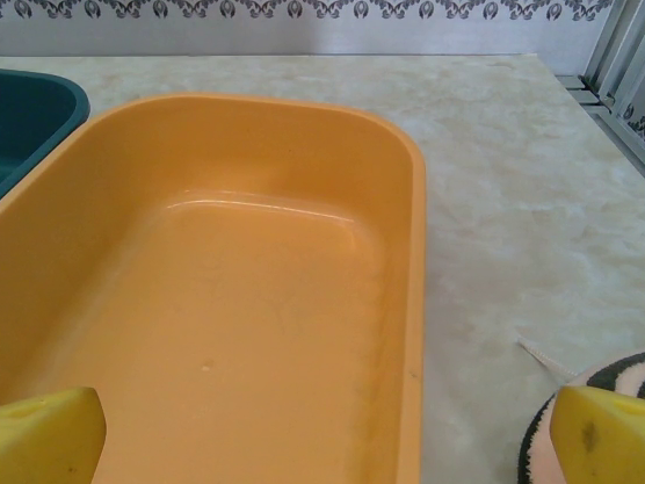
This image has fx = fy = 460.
Given pixel (504, 453) and pixel (124, 41), the farther one from the lens is pixel (124, 41).
As for pixel (306, 272) and pixel (414, 175), the farther away is pixel (306, 272).
Seen from the camera, pixel (639, 425) lies at a depth of seven centimetres.
In terms of distance to the camera, between pixel (573, 336) and pixel (363, 391) the larger belongs to pixel (573, 336).
